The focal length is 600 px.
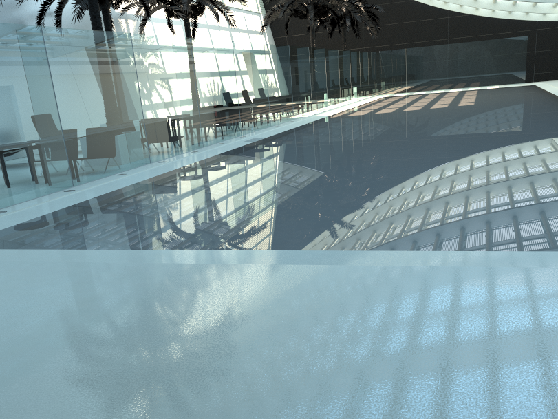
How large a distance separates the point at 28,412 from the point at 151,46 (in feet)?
39.3

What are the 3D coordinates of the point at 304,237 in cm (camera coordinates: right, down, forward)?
(26, 29, 615)

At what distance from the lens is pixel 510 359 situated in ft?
10.1

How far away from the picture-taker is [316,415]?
8.76ft

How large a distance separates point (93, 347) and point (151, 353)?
0.43 m

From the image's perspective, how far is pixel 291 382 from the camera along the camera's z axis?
301cm

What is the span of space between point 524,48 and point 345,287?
3767 centimetres

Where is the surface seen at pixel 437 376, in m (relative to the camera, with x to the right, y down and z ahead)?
(0.80, 0.84, 2.96)

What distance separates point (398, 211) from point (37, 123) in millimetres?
6401

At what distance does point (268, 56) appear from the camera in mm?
21438

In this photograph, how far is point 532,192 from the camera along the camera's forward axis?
24.1 ft

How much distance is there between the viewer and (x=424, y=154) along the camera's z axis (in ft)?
37.8

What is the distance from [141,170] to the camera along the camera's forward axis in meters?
12.5

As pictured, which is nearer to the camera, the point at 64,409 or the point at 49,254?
the point at 64,409

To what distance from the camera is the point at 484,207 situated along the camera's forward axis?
6810 mm

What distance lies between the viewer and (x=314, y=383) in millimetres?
2982

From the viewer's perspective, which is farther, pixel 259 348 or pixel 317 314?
pixel 317 314

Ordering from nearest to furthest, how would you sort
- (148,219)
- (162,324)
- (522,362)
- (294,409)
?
(294,409) → (522,362) → (162,324) → (148,219)

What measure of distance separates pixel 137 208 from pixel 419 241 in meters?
4.46

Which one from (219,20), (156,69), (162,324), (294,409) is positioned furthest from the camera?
(219,20)

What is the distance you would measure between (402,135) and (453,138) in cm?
173

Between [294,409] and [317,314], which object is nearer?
[294,409]

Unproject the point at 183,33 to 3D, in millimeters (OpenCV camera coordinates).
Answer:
(-4608, -8309, 30589)
